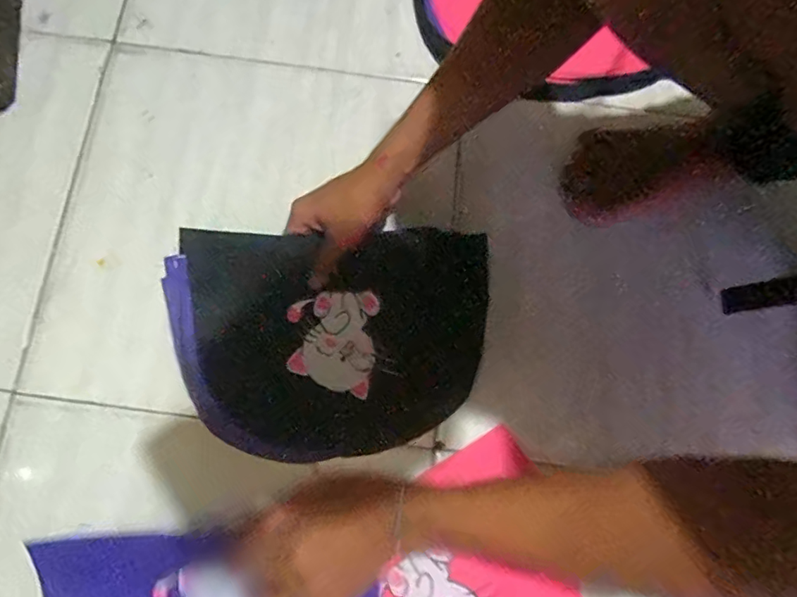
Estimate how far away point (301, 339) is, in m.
0.479
